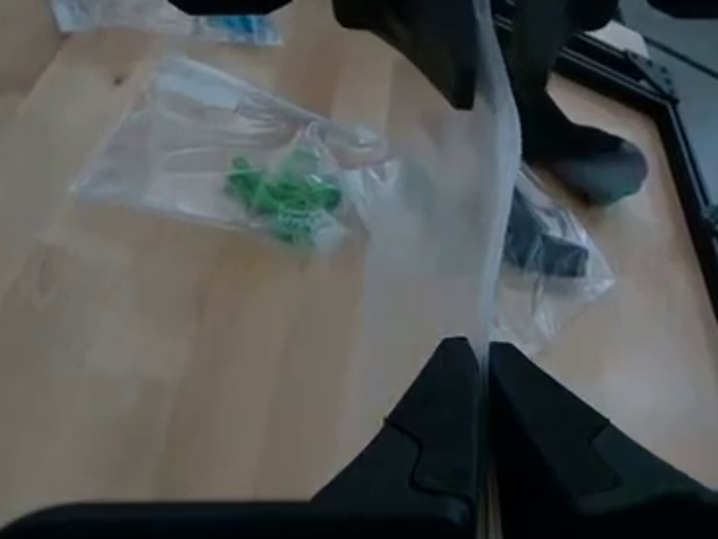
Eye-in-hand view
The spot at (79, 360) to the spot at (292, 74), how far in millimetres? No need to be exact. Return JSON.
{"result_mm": 263}
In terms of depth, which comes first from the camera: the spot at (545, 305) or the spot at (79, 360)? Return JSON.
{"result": "spot at (79, 360)"}
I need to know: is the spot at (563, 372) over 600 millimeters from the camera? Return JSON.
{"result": false}
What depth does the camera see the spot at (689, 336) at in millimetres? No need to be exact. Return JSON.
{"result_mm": 477}
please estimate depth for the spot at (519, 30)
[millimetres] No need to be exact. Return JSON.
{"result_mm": 134}
